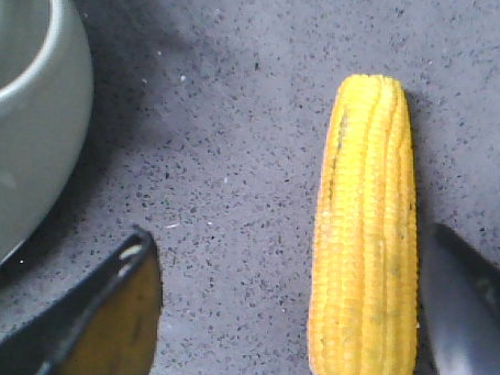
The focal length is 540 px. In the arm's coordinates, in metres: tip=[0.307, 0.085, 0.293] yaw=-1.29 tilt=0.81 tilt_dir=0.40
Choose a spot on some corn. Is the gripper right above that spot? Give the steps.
Corn: pixel (362, 329)
Where the gripper would land: (327, 319)
Gap right in the image: about 0.015 m
Gap up in the image: about -0.004 m
Image right, in the arm's axes = (cos(yaw), sin(yaw)) = (cos(-1.29), sin(-1.29)) = (0.277, -0.961)
Image up, in the arm's axes = (-sin(yaw), cos(yaw)) = (0.961, 0.277)
Move = gap right * image right + gap up * image up = 0.015 * (0.277, -0.961) + (-0.004) * (0.961, 0.277) = (0.000, -0.016) m
New position = tip + move = (0.307, 0.085) + (0.000, -0.016) = (0.307, 0.069) m
Distance to move = sqrt(0.000^2 + (-0.016)^2) = 0.016 m
Lined up (within 0.02 m)? 0.016 < 0.02, so yes
